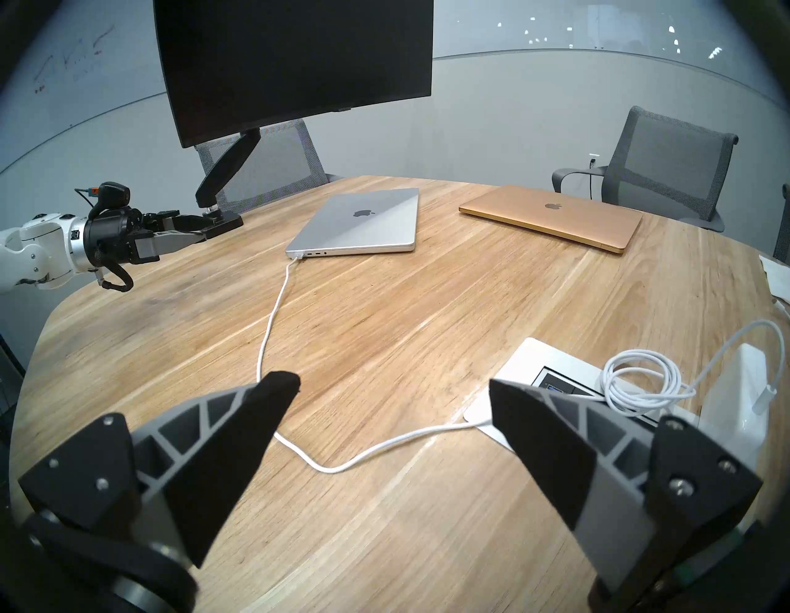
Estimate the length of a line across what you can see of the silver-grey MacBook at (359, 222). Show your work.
Real size ≈ 21.9 cm
Edges: (305, 226), (416, 219)
Size in the image = √((416 − 305)² + (226 − 219)²) = 111 px
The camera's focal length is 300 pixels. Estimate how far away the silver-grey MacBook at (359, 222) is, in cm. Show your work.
Depth = focal length × real size / size in the image = 300 × 21.9 / 111 = 59.2 cm
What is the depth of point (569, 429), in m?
0.068
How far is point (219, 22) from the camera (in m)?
0.415
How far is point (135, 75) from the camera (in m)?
1.160
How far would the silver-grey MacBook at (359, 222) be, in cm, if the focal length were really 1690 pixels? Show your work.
Depth = focal length × real size / size in the image = 1690 × 21.9 / 111 = 333.4 cm
